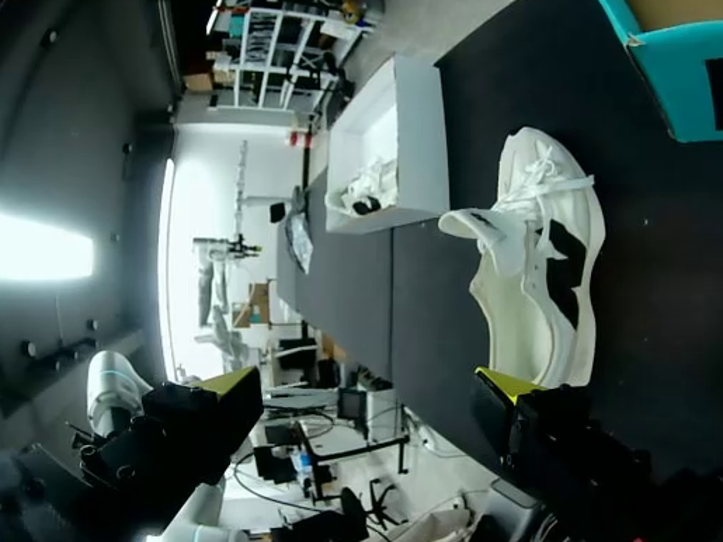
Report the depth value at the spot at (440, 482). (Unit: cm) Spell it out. one hundred fifty-seven centimetres
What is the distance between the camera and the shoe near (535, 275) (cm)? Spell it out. twenty-one centimetres
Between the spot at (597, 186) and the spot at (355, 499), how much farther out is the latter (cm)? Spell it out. one hundred eighty-one centimetres
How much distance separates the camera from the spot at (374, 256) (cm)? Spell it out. seventy-four centimetres
